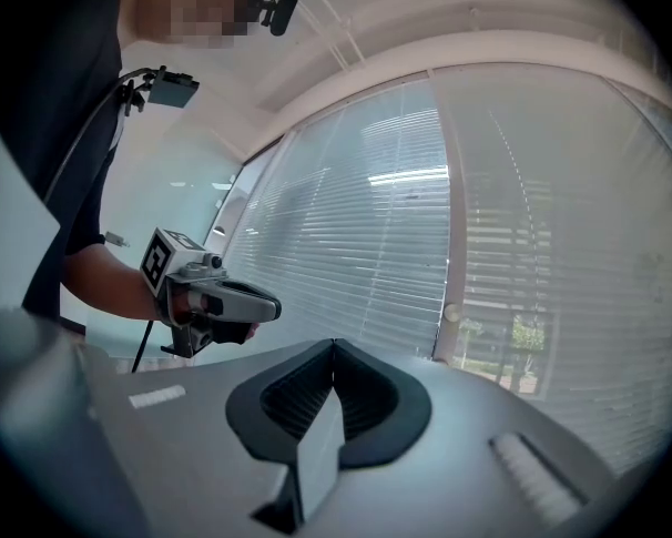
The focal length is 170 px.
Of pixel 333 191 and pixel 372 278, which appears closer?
pixel 372 278

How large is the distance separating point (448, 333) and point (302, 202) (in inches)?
23.89

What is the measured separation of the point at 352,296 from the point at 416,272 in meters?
0.152

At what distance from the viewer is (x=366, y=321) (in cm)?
34.5

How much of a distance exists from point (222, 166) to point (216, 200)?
0.353 meters

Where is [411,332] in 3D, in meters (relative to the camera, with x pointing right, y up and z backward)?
(0.139, -0.117, -0.284)

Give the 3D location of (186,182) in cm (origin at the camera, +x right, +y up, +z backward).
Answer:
(-133.1, 75.1, -108.2)

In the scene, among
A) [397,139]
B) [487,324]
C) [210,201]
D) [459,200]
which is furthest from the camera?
[210,201]

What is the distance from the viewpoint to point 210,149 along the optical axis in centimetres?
116.3

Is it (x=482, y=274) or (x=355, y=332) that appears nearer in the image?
(x=482, y=274)

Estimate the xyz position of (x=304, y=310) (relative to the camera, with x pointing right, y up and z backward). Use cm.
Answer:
(-8.6, -11.2, -44.8)

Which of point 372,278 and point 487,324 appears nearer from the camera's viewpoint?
point 487,324

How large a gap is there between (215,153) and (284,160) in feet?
3.503

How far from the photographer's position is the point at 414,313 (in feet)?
0.961

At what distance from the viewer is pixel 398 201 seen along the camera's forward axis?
0.382 metres

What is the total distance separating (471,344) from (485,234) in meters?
0.193

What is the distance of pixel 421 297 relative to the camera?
0.959 feet

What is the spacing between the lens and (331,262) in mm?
448

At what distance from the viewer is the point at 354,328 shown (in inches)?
14.02

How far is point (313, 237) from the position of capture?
0.514m

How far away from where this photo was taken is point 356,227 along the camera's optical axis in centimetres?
43.5

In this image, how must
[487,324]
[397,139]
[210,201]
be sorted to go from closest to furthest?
[487,324]
[397,139]
[210,201]

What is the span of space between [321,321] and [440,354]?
272 millimetres
